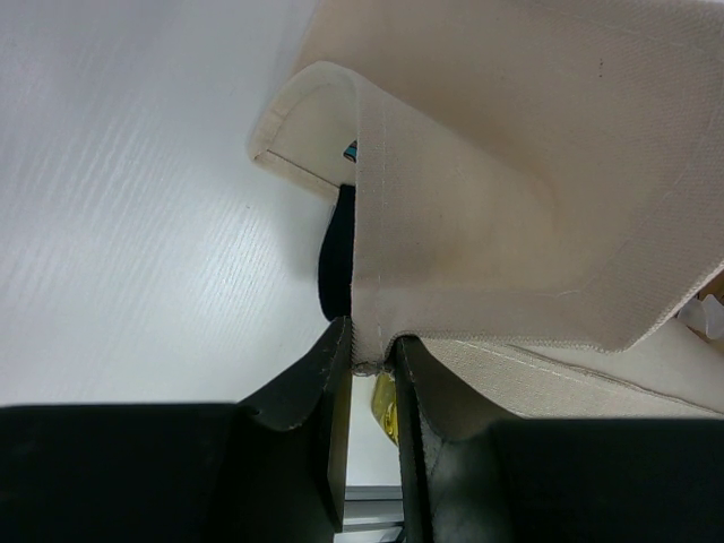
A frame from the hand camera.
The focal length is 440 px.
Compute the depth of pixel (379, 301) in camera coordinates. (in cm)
13.7
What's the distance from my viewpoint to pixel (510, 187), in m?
0.171
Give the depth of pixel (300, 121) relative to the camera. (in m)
0.268
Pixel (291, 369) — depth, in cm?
10.1
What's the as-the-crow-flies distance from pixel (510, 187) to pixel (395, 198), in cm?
5.2
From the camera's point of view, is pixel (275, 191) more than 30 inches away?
no
